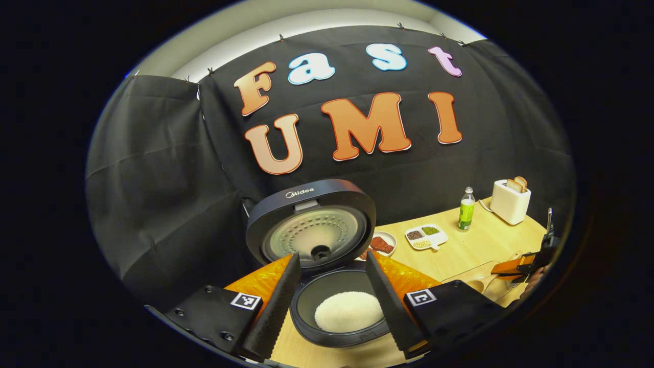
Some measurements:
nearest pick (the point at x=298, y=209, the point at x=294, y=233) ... The point at x=298, y=209
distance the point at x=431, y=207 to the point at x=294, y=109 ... 91 cm
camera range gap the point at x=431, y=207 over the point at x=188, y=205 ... 17 cm
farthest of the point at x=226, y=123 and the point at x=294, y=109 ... The point at x=226, y=123
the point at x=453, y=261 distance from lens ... 37 cm
